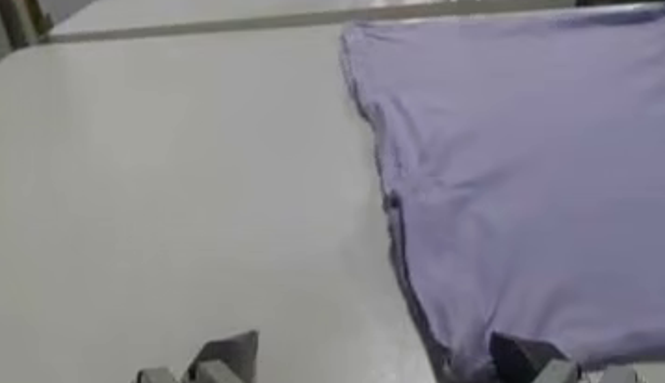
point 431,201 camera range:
30.7cm
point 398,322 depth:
24.3cm
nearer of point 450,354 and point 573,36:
Point 450,354
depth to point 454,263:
26.3cm
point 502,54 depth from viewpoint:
49.1cm
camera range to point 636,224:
28.3cm
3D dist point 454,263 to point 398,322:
3.9cm
